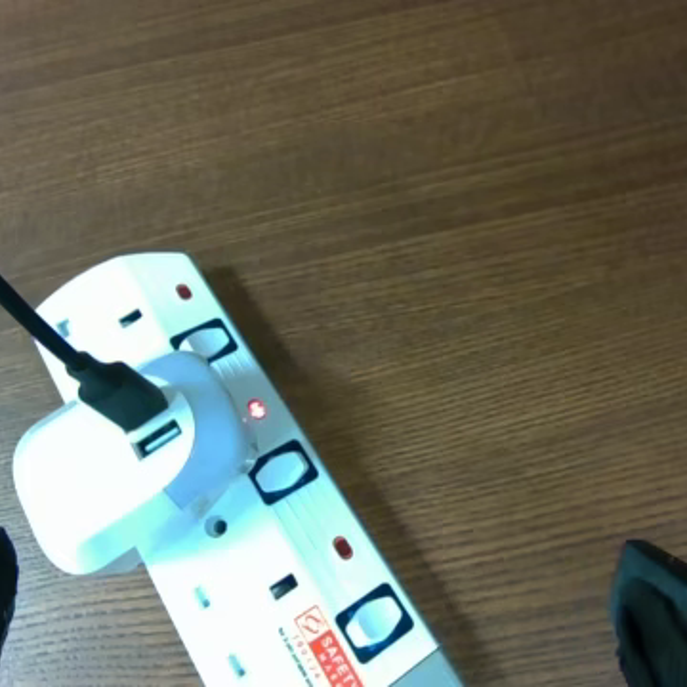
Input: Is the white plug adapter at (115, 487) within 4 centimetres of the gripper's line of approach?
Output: no
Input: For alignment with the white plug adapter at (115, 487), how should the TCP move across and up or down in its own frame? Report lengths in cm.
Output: 5.6 left / 3.9 down
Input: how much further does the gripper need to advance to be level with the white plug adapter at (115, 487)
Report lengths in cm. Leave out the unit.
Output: 6.9
